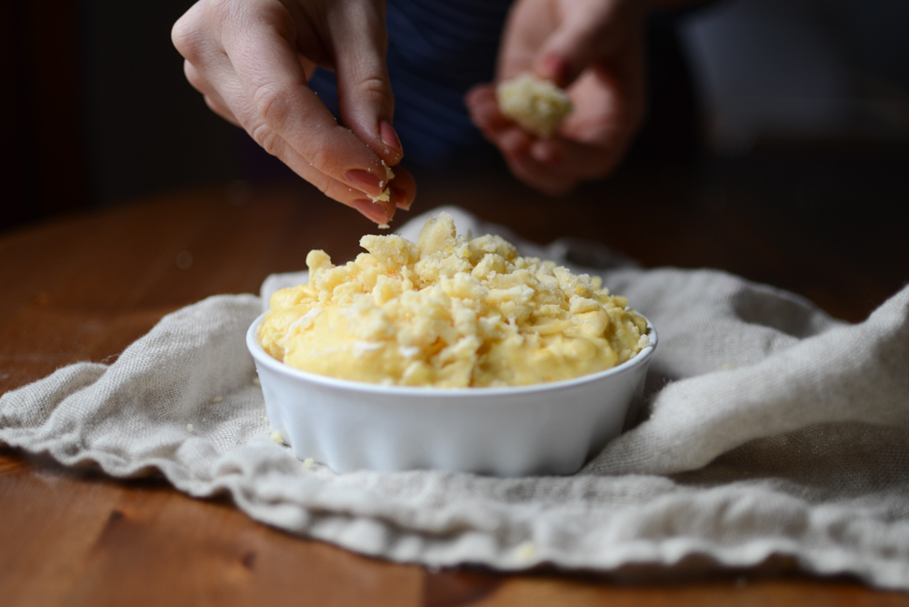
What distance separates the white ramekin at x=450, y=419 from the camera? 351 millimeters
